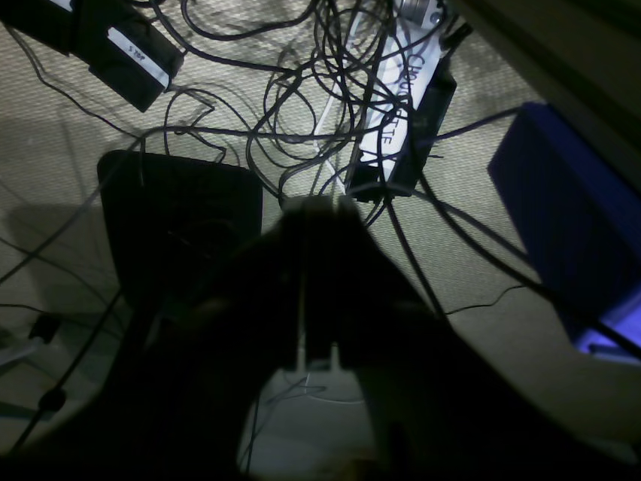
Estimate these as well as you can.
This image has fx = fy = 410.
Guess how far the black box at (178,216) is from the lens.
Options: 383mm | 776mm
776mm
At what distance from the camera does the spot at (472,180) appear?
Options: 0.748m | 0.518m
0.748m
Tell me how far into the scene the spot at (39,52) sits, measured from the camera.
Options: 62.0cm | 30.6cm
62.0cm
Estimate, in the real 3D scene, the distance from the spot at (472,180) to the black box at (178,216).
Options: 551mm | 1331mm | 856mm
551mm
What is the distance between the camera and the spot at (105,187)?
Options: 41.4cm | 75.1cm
75.1cm
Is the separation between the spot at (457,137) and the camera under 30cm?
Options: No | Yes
No
